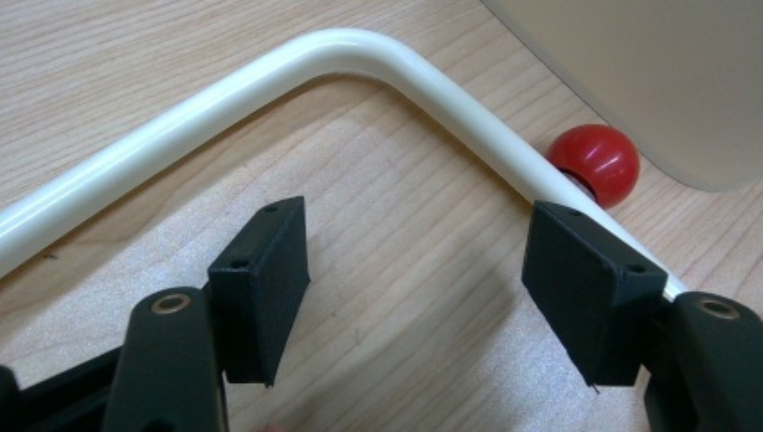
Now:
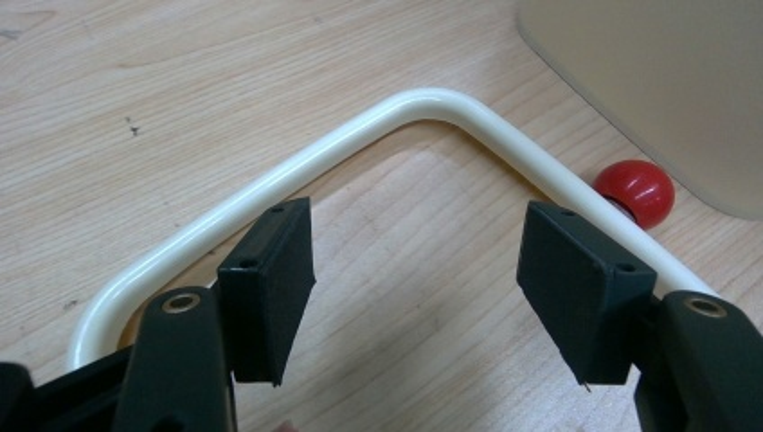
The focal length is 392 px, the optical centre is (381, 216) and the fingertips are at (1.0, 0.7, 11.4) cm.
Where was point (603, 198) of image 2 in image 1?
[559, 172]
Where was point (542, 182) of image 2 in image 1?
[486, 153]
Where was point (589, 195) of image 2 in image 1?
[541, 168]
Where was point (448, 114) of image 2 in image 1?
[373, 65]
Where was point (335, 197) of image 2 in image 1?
[230, 176]
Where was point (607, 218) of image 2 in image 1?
[563, 196]
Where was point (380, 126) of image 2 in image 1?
[284, 79]
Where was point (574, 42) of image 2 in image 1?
out of view
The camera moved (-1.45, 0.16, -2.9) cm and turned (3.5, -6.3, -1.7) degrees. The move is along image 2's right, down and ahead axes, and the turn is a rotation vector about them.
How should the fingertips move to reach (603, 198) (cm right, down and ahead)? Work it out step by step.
In image 1: (559, 172)
Lens distortion: small, but there's too little parallax to triangulate reliably
Depth: about 12.7 cm
Right of the camera = (x - centre x) * depth / focal length = (603 - 381) * 12.7 / 392 = 7.2 cm
Down from the camera = (y - centre y) * depth / focal length = (198 - 216) * 12.7 / 392 = -0.6 cm
From the fingertips = (right, down, depth) - fingertips = (7.2, -0.6, 12.7) - (1.0, 0.7, 11.4) = (6.2, -1.3, 1.3) cm
If I closed now, would that point be between the fingertips? no
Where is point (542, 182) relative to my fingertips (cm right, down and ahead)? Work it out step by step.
In image 1: (486, 153)
Lens distortion: small
Without the rotation = (486, 153) rotated by (-3.5, 6.3, 1.7) degrees = (534, 179)
Parallax in x = 534 - 542 = -8 px, too small to triangulate
Depth: about 13.6 cm
Right of the camera = (x - centre x) * depth / focal length = (542 - 381) * 13.6 / 392 = 5.6 cm
Down from the camera = (y - centre y) * depth / focal length = (182 - 216) * 13.6 / 392 = -1.2 cm
From the fingertips = (right, down, depth) - fingertips = (5.6, -1.2, 13.6) - (1.0, 0.7, 11.4) = (4.6, -1.9, 2.2) cm
If I closed now, would that point be between the fingertips? no
